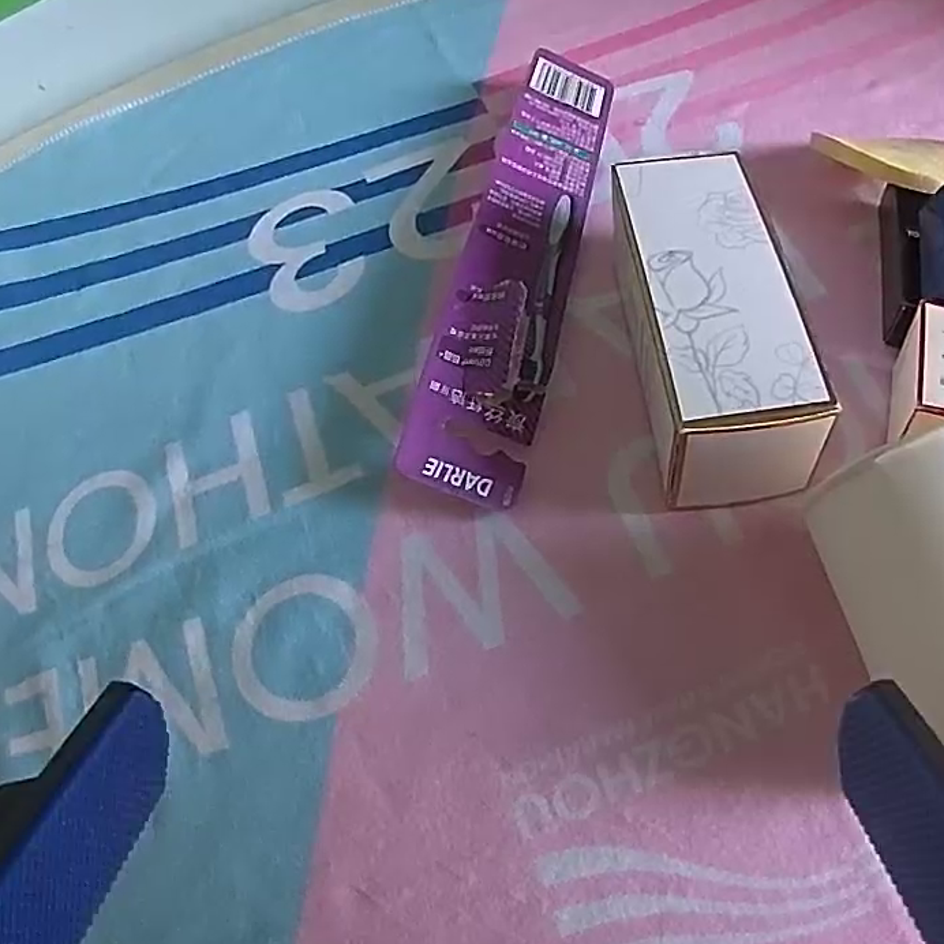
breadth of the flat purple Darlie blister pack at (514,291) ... 0.04 metres
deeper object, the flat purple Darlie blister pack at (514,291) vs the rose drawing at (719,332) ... The flat purple Darlie blister pack
